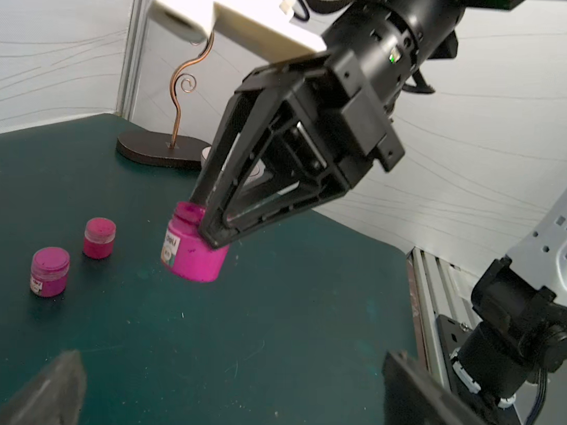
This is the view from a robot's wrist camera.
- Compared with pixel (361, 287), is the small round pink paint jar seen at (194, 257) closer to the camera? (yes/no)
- Yes.
